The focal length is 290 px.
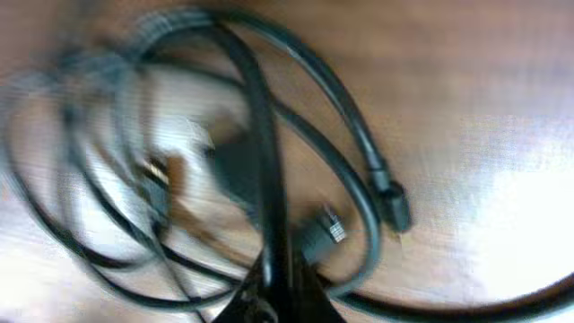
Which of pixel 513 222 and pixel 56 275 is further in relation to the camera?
pixel 56 275

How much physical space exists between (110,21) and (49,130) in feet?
0.27

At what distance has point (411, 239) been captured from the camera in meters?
0.12

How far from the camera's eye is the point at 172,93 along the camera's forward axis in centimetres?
12.3

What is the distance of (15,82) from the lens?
0.15m

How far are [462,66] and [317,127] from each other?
0.164 ft

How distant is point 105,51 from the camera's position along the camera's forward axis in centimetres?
12.5

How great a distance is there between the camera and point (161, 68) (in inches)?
4.70

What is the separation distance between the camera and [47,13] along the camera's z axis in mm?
127

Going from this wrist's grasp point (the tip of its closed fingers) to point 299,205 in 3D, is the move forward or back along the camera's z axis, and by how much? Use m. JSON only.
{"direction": "forward", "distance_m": 0.033}

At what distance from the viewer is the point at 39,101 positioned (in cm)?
15.3

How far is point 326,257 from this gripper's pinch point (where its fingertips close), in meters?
0.04

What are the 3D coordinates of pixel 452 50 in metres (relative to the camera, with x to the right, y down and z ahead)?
(0.050, -0.033, 0.086)

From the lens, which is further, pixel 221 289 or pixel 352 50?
pixel 221 289

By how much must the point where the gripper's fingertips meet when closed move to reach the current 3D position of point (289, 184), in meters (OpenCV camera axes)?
(0.002, -0.025, 0.030)

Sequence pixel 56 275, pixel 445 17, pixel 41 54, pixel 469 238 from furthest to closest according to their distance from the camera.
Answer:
1. pixel 56 275
2. pixel 41 54
3. pixel 469 238
4. pixel 445 17

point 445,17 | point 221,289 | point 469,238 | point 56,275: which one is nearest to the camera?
point 445,17

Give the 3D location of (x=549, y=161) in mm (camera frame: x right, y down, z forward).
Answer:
(83, 0, 91)

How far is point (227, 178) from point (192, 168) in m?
0.02

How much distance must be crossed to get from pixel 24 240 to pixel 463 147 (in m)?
0.30

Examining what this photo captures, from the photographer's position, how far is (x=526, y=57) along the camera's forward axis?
0.08 m

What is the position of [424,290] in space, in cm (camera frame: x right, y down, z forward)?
(6.2, 5.7, 12.7)

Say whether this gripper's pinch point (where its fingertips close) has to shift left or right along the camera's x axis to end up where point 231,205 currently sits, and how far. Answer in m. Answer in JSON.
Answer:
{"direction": "left", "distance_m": 0.025}

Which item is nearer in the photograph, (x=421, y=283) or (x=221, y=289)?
(x=421, y=283)

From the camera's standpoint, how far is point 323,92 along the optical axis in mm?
104

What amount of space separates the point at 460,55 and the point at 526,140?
0.113ft

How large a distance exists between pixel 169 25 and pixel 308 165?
7.6 cm
